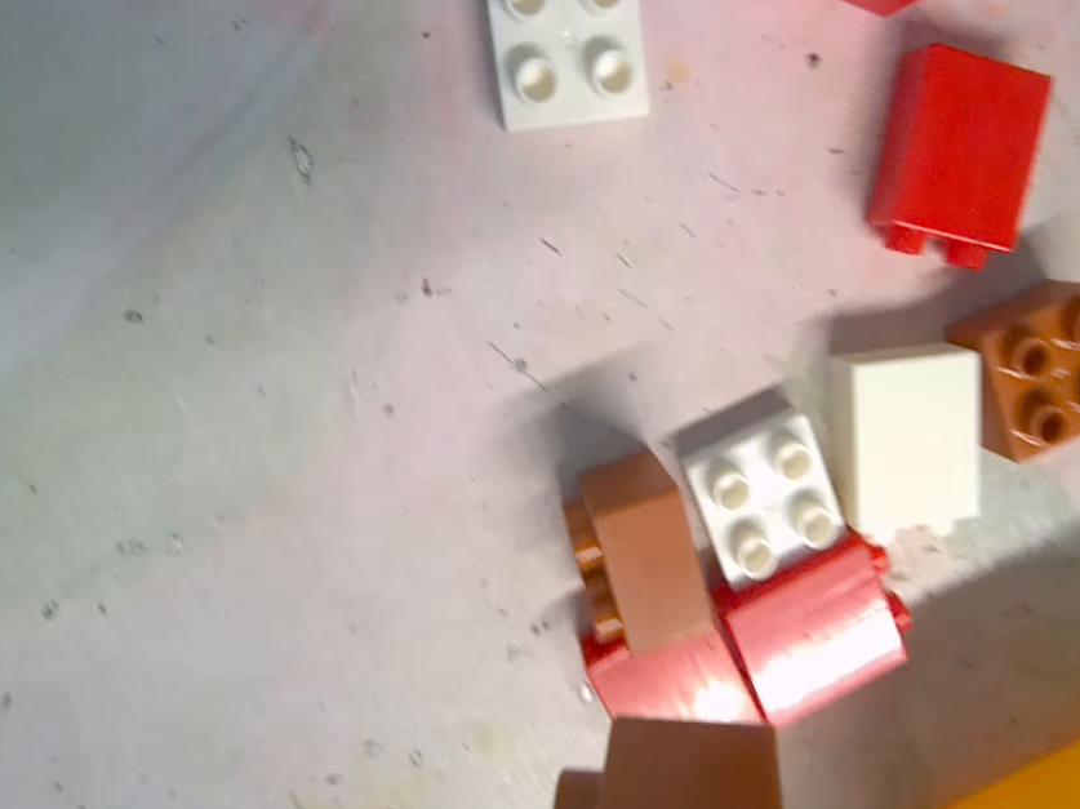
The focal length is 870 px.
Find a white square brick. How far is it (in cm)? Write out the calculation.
Pixel: (563, 0)
Opposite edges: (493, 49), (642, 29)
Span in pixels = √((642 − 493)² + (49 − 29)²) = 150 px
Physical span ≈ 3.2 cm
Distance = focal length × physical span / span in pixels = 870 × 3.2 / 150 = 18.6 cm
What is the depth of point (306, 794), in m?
0.210
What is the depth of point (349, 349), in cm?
19.6
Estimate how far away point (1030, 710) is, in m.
0.245
